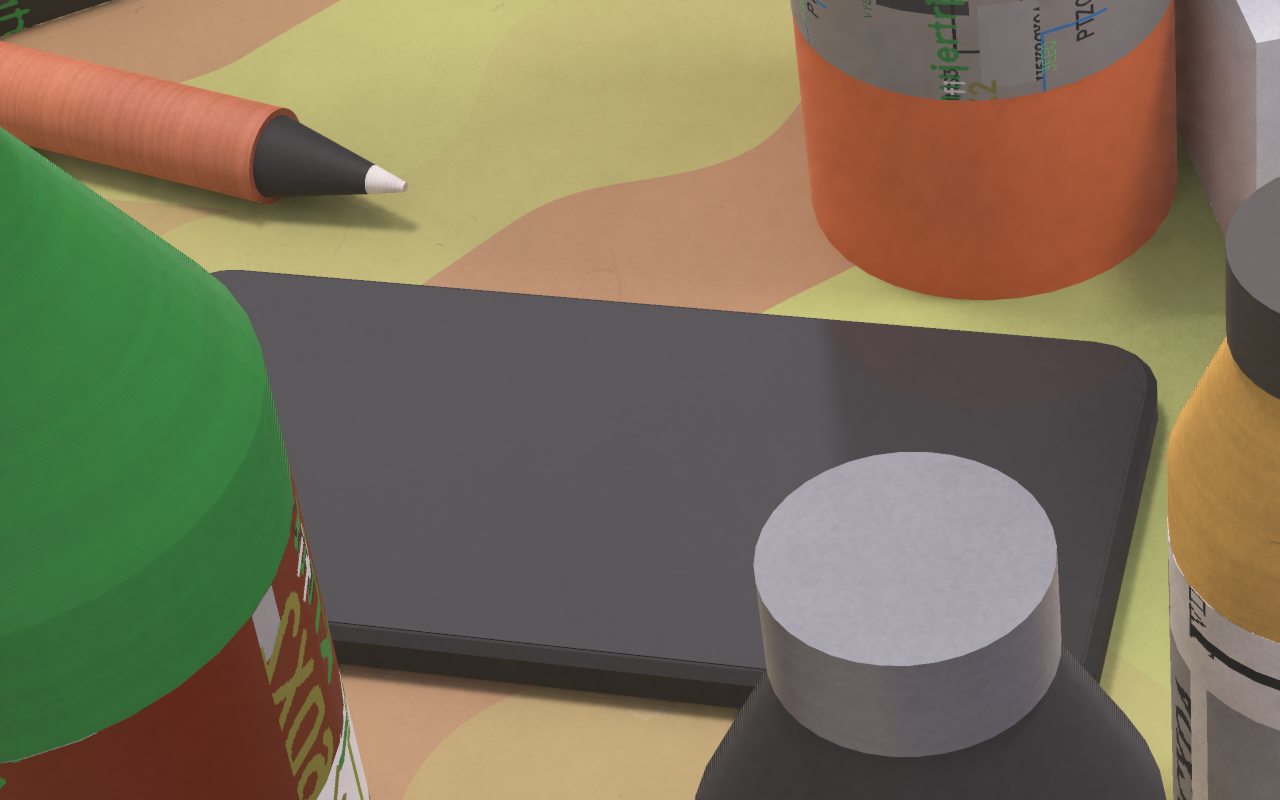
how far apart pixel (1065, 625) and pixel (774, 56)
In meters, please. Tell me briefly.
Somewhere around 0.154 m.

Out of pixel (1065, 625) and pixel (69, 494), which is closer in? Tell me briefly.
Pixel (69, 494), it seems.

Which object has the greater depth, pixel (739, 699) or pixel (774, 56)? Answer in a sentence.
It would be pixel (774, 56).

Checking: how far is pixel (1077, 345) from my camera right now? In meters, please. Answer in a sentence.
It's about 0.561 m away.

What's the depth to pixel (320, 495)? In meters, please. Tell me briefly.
Depth: 0.555 m.

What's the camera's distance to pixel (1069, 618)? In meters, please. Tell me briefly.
0.519 m.

